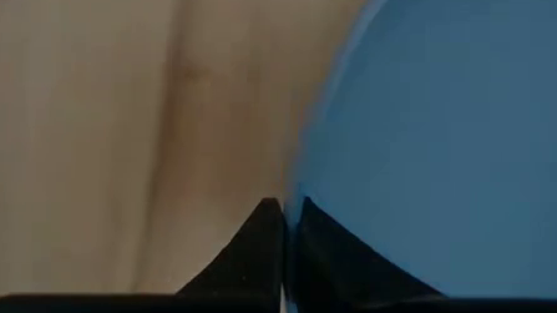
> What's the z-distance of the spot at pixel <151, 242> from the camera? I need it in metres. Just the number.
0.154
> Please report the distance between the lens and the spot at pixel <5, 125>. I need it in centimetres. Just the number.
13.4
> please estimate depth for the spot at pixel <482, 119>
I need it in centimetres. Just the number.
13.5
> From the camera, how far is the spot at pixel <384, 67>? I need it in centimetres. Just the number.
11.7
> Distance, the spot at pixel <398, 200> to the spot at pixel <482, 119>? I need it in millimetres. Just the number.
40
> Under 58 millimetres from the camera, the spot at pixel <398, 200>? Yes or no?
no
